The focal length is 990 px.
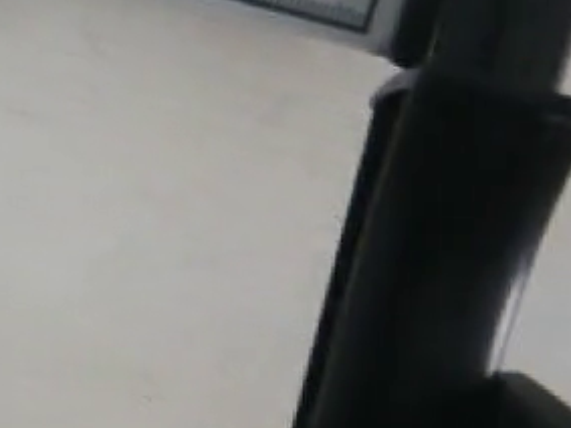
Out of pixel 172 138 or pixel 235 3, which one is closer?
pixel 235 3

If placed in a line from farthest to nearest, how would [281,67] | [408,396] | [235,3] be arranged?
[281,67] > [235,3] > [408,396]

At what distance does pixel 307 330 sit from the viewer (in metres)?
0.196

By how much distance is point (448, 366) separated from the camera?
0.366 feet

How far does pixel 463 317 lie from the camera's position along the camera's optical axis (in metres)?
0.110

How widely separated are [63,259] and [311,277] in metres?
0.049

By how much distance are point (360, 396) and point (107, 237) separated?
0.093 meters

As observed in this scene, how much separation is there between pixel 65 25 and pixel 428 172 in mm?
102

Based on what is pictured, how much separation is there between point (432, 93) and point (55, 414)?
0.125 meters

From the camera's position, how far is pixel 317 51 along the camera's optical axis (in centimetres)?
18.5

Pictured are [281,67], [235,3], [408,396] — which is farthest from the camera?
[281,67]

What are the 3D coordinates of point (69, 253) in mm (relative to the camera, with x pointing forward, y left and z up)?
(195, 43, -8)

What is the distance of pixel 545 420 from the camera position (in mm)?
108

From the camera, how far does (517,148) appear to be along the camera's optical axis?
0.106m

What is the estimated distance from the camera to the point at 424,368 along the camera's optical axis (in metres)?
0.112

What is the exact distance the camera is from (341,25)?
0.483 feet

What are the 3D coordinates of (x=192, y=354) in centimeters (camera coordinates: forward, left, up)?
(19.8, 1.8, -2.8)

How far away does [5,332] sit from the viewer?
0.652 feet

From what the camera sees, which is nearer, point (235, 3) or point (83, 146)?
point (235, 3)

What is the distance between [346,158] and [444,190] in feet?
0.268

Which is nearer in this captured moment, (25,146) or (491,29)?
(491,29)

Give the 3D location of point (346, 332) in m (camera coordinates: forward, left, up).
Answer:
(0.114, -0.007, -0.013)

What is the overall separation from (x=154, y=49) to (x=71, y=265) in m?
0.046
